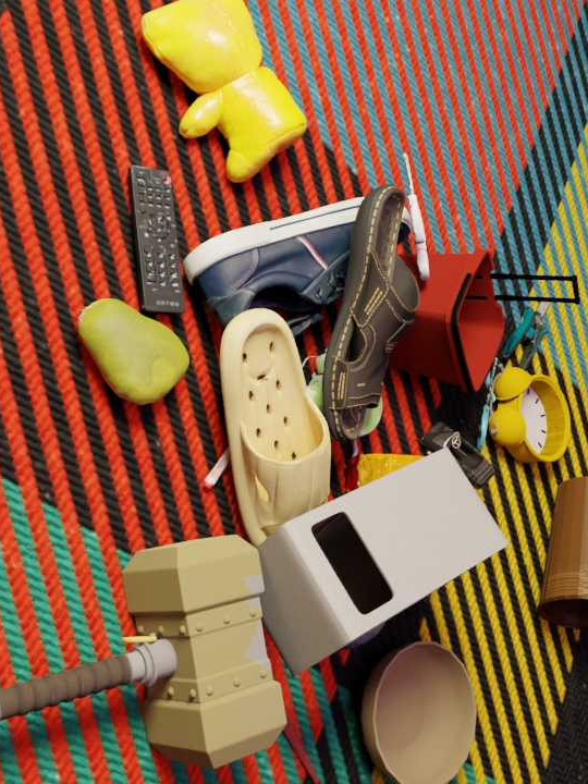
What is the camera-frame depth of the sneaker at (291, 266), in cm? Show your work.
Edge pixels: (200, 295), (425, 234)
Physical size across the line of sight ≈ 25.0 cm
Apparent size = √((425 − 200)² + (295 − 234)²) = 233 px
Focal length ≈ 1000 px
Distance = focal length × physical size / apparent size = 1000 × 25.0 / 233 = 107.3 cm
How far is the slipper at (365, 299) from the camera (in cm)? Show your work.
Edge pixels: (401, 190), (344, 442)
Physical size across the line of sight ≈ 26.5 cm
Apparent size = √((401 − 344)² + (442 − 190)²) = 258 px
Distance = focal length × physical size / apparent size = 1000 × 26.5 / 258 = 102.7 cm
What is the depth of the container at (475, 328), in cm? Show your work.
Edge pixels: (431, 254), (580, 301)
Physical size across the line of sight ≈ 17.4 cm
Apparent size = √((580 − 431)² + (301 − 254)²) = 156 px
Distance = focal length × physical size / apparent size = 1000 × 17.4 / 156 = 111.5 cm
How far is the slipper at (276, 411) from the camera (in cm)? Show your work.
Edge pixels: (249, 309), (292, 518)
Physical size across the line of sight ≈ 21.1 cm
Apparent size = √((292 − 249)² + (518 − 309)²) = 213 px
Distance = focal length × physical size / apparent size = 1000 × 21.1 / 213 = 99.1 cm
